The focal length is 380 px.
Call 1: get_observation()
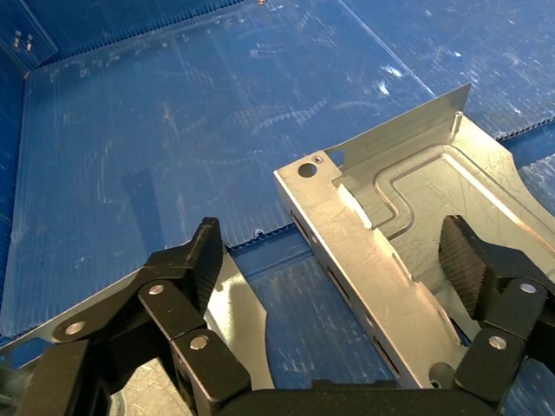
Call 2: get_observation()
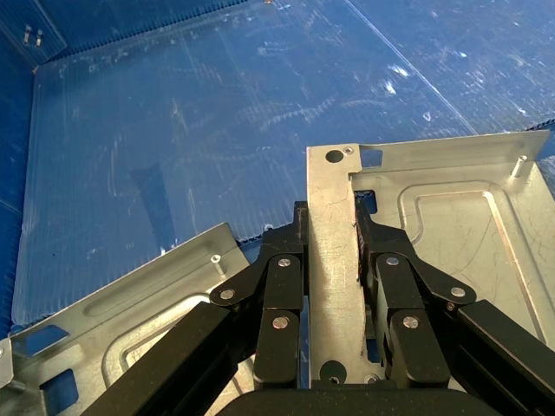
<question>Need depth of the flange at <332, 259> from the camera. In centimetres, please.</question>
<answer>Roughly 14 centimetres from the viewpoint.</answer>
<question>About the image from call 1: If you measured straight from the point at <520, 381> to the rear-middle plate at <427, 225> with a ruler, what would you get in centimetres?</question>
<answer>7 centimetres or so.</answer>
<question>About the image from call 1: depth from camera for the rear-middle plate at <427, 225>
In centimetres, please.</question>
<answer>I'd say 17 centimetres.</answer>
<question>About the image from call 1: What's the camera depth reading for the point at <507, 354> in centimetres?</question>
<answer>8 centimetres, roughly.</answer>
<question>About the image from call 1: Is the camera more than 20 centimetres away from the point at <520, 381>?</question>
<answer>no</answer>
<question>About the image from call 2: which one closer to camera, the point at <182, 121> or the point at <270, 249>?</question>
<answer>That's the point at <270, 249>.</answer>
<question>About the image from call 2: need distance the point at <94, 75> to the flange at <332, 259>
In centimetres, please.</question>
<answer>Roughly 25 centimetres in a straight line.</answer>
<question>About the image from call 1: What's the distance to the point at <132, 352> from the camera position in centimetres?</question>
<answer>11 centimetres, roughly.</answer>
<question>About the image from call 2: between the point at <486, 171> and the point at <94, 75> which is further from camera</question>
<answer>The point at <94, 75> is farther.</answer>
